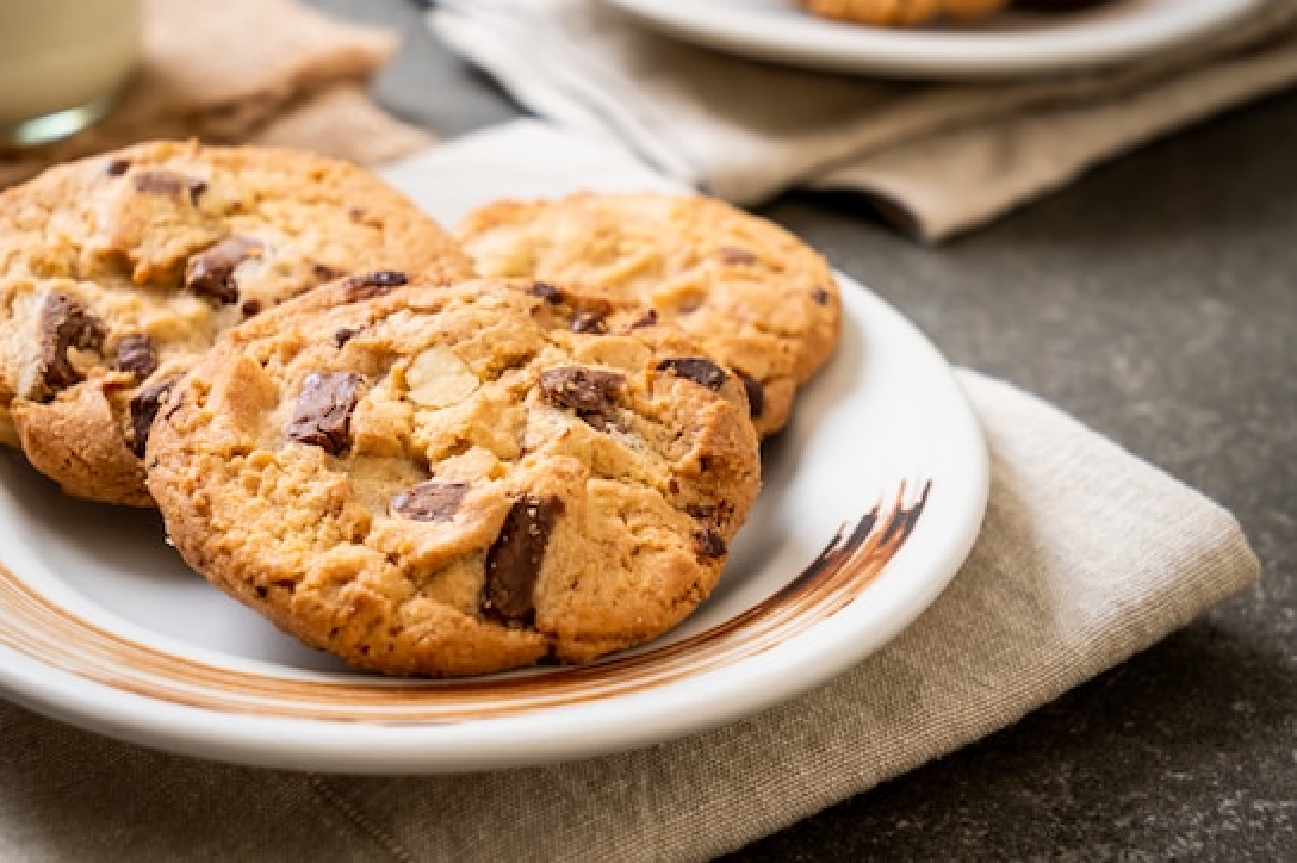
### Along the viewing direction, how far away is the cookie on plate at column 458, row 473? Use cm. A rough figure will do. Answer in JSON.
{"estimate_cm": 38}

